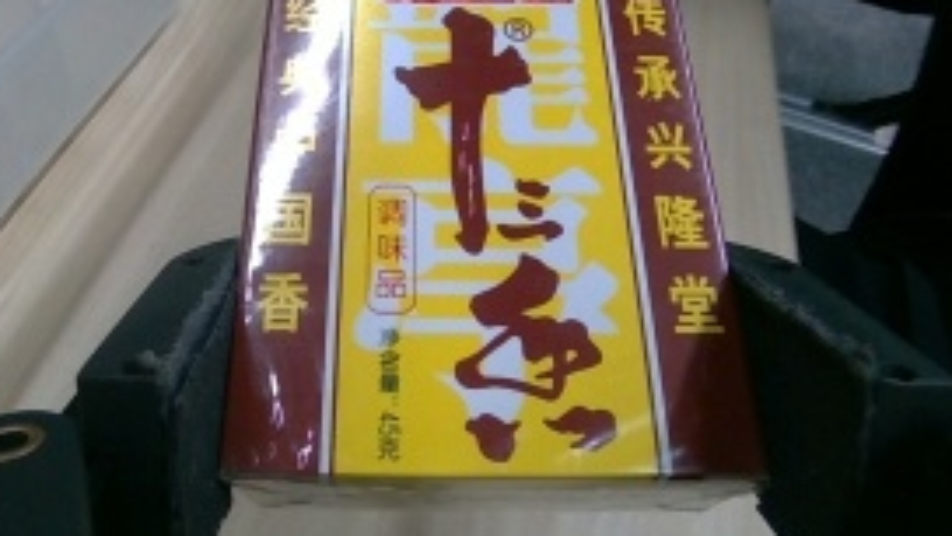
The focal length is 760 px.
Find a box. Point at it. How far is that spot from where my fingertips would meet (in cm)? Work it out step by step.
Where the fingertips would meet: at (474, 296), depth ≈ 11.4 cm
Box: at (488, 348), depth ≈ 7.7 cm
Ahead = object depth - fingertip depth = 7.7 - 11.4 = -3.7 cm
Right of the fingertips ≈ -0.2 cm
Down from the fingertips ≈ 0.3 cm
Total distance = √(ahead² + right² + down²) = √((-3.7)² + (-0.2)² + 0.3²) = 3.7 cm
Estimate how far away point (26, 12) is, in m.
0.185
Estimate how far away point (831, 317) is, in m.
0.070
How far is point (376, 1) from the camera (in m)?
0.095
